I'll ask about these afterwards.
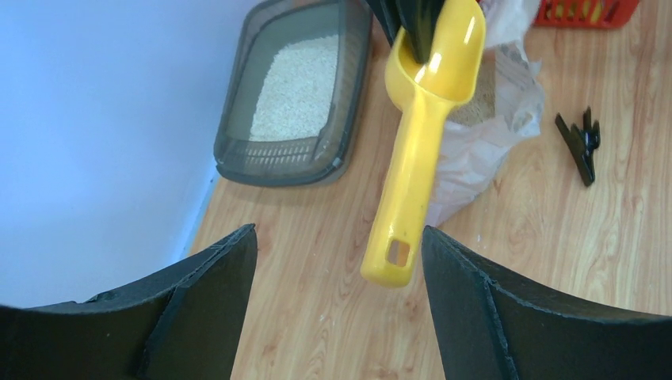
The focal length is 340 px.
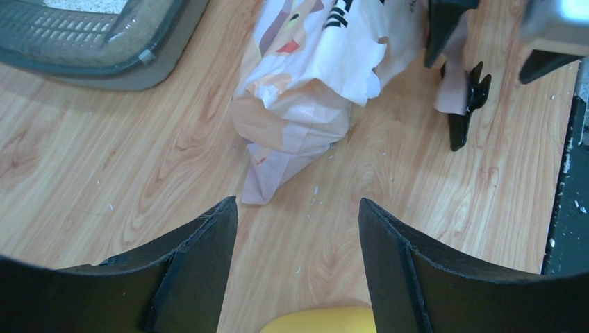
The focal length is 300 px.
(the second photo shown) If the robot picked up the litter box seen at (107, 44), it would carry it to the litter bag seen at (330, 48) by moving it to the right in the frame.
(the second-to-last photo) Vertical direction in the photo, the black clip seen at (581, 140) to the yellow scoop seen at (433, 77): up.
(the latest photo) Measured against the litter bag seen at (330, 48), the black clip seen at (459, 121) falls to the right in the image.
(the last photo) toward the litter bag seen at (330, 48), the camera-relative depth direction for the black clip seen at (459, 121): closer
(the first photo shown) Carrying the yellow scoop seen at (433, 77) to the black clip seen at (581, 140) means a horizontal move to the right in the frame.
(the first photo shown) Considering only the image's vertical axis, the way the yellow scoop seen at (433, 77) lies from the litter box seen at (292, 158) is up.
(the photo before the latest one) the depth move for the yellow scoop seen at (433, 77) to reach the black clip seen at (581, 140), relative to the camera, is farther
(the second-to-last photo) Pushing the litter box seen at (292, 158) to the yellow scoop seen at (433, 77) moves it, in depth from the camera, closer
